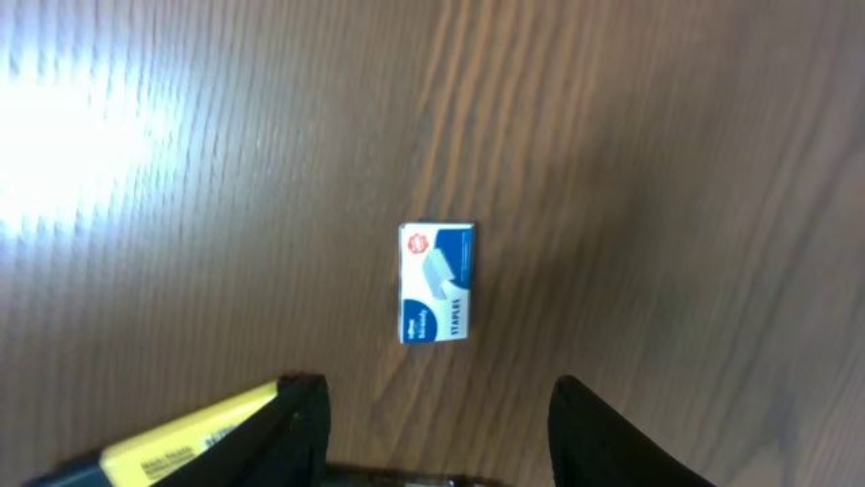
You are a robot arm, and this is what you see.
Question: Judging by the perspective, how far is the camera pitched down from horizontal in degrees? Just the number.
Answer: 74

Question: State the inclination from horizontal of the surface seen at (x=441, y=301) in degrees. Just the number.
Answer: 4

